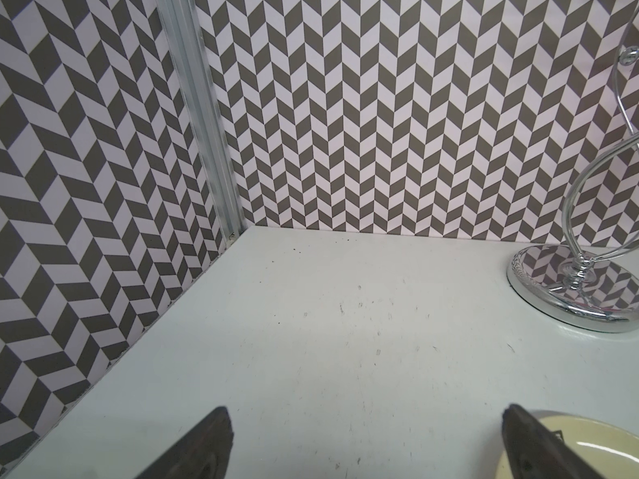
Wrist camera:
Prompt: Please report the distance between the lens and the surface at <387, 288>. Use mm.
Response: 351 mm.

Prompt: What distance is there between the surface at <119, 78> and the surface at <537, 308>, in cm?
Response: 53.5 cm.

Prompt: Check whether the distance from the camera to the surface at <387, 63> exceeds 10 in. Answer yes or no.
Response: Yes.

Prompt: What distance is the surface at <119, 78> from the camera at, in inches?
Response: 13.4 in.

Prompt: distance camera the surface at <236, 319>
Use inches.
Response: 12.8 in.

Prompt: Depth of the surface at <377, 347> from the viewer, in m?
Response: 0.272 m.

